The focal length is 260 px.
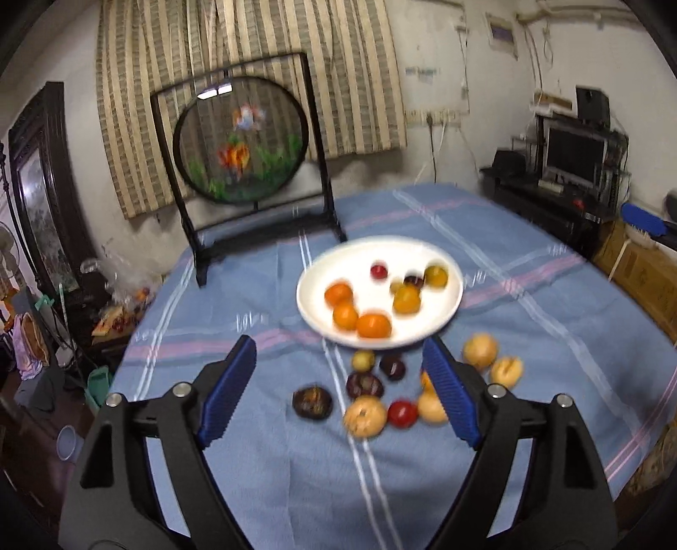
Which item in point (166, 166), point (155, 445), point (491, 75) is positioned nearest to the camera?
point (155, 445)

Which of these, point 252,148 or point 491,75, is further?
point 491,75

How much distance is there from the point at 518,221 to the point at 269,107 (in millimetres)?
642

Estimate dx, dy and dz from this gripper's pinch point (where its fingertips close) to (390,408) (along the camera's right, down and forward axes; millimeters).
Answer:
(53, 107, 102)

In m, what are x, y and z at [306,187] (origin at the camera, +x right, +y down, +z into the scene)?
(-0.151, -0.389, 1.208)

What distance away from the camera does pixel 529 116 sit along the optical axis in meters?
1.13

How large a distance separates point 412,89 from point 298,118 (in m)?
0.91

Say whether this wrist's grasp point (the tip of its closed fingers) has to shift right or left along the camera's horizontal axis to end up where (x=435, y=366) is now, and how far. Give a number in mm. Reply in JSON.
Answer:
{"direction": "right", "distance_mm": 38}

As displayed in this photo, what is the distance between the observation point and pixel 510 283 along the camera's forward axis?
1.210ft

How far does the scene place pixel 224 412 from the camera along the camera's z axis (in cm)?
7.0

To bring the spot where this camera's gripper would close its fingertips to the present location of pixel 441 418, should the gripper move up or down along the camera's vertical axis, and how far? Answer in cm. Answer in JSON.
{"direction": "down", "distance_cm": 11.2}

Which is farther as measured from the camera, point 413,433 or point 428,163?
point 428,163

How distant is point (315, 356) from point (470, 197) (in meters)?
0.64

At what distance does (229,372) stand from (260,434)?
0.22 meters

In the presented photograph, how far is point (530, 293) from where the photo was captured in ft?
1.11

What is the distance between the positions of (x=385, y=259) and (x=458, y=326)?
7.68 inches

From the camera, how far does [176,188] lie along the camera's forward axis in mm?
476

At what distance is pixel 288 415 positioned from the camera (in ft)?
0.84

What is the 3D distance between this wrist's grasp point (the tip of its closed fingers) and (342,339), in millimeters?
184

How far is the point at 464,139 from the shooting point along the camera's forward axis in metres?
1.20

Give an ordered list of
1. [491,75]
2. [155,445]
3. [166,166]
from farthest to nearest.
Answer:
[491,75] > [166,166] > [155,445]

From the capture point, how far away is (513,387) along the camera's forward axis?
22.7 cm

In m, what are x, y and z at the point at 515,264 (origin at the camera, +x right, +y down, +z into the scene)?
(0.327, -0.007, 0.401)

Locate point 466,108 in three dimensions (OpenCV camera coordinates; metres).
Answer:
(0.708, -0.882, 1.110)

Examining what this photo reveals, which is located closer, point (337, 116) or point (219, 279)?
point (219, 279)

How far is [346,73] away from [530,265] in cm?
100.2

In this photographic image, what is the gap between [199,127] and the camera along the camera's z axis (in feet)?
1.42
